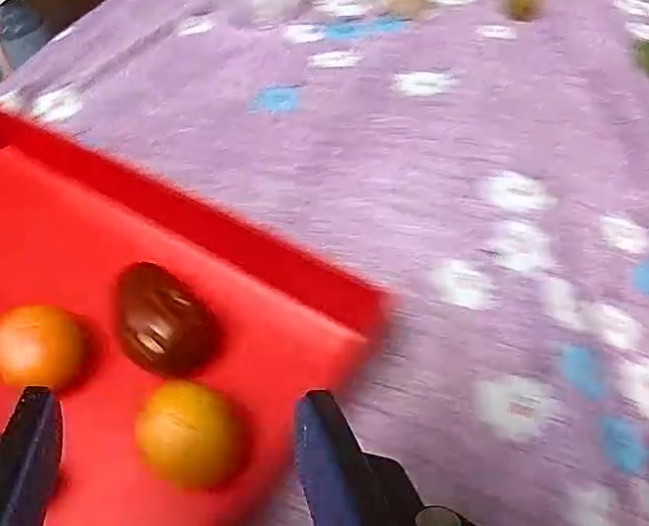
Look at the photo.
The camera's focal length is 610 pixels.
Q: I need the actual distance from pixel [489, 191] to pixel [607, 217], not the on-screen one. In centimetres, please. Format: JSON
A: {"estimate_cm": 5.5}
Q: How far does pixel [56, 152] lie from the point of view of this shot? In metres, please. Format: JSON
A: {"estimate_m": 0.260}
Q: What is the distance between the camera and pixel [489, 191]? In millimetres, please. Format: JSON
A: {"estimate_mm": 258}
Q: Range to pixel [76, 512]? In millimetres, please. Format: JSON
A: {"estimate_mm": 178}
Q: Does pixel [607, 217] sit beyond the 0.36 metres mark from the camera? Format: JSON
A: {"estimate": false}
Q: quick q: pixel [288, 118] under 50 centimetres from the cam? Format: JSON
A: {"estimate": true}
